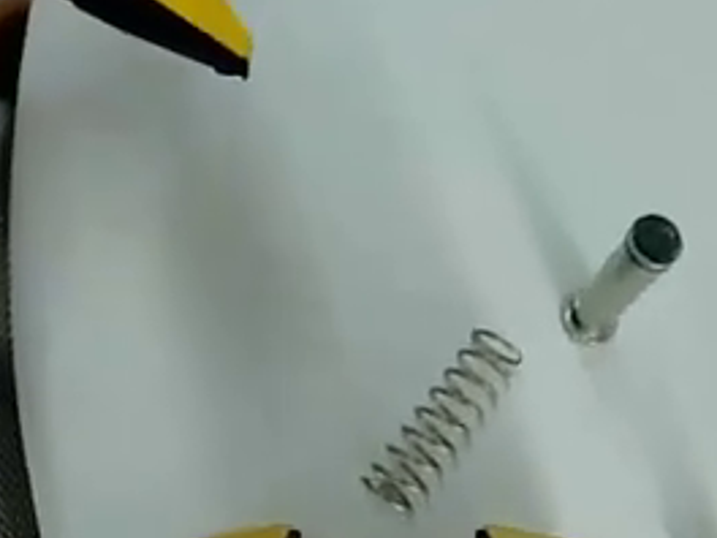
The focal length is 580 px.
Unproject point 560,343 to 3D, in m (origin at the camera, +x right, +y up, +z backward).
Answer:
(0.057, -0.021, -0.154)

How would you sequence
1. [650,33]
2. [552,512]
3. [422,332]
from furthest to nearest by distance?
[650,33] > [422,332] > [552,512]

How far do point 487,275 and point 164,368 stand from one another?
3.95 inches

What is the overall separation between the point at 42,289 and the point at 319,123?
0.114m

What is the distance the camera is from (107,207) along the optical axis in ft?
0.625

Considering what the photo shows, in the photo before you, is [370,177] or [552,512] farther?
[370,177]

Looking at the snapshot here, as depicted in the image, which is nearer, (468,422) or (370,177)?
(468,422)

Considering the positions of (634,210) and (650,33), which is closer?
(634,210)

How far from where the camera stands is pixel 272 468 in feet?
0.498

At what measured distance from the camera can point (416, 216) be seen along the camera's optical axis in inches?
6.81

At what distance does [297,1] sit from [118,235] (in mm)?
115

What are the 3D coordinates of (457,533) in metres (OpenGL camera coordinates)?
(0.026, -0.070, -0.139)

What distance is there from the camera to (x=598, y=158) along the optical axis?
0.172 meters

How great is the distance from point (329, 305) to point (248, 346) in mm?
27

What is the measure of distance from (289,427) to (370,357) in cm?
3.0

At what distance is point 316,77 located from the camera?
0.647ft

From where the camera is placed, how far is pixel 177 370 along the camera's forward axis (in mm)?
166

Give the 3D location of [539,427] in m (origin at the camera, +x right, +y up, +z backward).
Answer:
(0.049, -0.043, -0.146)

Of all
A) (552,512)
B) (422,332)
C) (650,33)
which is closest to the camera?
(552,512)

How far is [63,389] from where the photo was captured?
16.8 centimetres

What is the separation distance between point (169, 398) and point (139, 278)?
0.136 feet

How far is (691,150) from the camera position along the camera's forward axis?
16.9 cm

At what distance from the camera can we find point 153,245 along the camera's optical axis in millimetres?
182
